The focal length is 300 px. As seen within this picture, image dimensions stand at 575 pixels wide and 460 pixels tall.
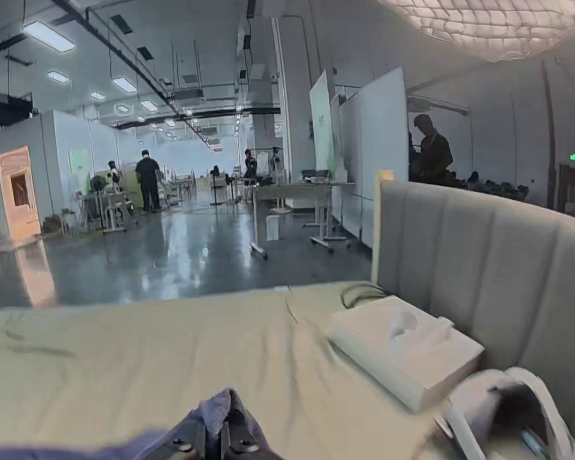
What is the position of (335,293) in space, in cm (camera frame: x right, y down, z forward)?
(15.8, 19.6, 96.2)

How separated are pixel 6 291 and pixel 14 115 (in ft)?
17.898

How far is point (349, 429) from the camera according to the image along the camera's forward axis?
16.15 inches

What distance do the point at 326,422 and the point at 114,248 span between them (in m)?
4.235

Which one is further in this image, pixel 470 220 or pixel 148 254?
pixel 148 254

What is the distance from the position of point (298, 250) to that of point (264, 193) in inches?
30.78

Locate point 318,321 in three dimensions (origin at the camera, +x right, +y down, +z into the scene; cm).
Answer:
(8.6, 23.1, 77.0)

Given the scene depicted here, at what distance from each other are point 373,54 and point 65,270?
7341 mm

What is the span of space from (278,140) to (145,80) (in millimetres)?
3552

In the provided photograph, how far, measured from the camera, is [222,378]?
52.4 centimetres

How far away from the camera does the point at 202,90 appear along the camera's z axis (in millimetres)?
7127

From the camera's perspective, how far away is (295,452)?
361 millimetres

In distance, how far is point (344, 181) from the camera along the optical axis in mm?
3686

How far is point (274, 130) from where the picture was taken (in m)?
7.249

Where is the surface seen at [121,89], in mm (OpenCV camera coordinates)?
(-3779, -3715, 6392)

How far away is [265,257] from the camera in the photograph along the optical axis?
316.0cm

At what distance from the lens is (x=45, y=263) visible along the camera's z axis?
3277mm

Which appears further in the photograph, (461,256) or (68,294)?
(68,294)

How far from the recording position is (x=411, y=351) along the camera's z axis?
1.705ft

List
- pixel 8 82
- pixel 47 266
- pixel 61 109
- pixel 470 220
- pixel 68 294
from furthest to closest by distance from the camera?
pixel 61 109 > pixel 8 82 > pixel 47 266 > pixel 68 294 > pixel 470 220

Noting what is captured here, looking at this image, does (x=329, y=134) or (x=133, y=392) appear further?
(x=329, y=134)

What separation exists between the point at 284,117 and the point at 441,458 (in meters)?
6.118

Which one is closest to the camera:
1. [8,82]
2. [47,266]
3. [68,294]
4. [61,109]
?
[68,294]
